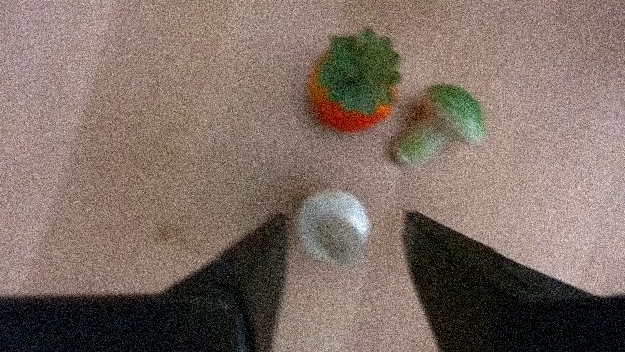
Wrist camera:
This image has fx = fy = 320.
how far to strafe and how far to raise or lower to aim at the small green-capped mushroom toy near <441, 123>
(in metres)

Right 0.040 m and up 0.032 m

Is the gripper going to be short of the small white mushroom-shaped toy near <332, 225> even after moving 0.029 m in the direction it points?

No

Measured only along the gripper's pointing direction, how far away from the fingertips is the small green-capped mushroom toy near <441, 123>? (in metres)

Roughly 0.026 m

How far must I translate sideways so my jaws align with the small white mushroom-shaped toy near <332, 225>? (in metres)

Left 0.003 m

